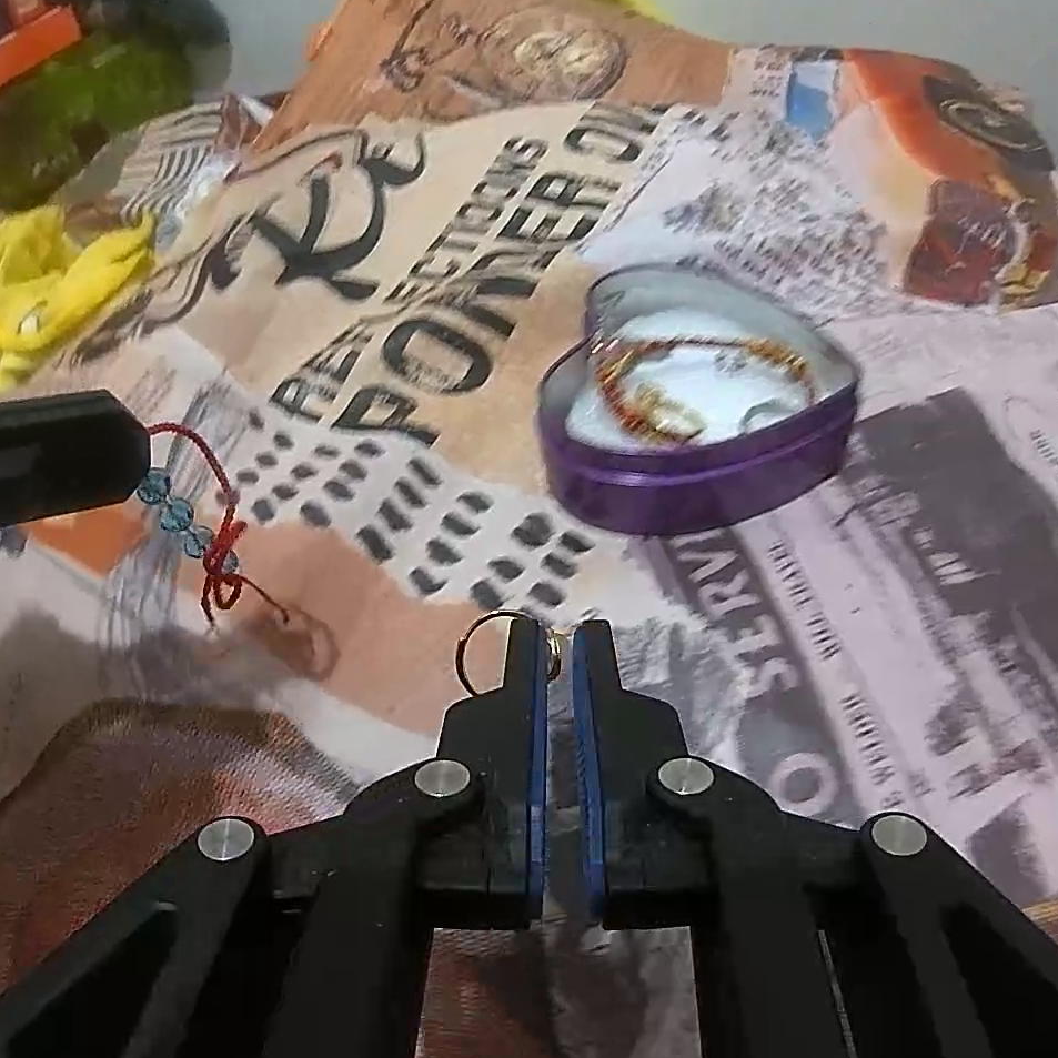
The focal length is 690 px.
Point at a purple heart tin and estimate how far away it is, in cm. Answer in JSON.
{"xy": [702, 473], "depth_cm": 18.4}
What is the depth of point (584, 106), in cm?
35.9
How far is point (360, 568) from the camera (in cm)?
18.8
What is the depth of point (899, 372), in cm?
23.6
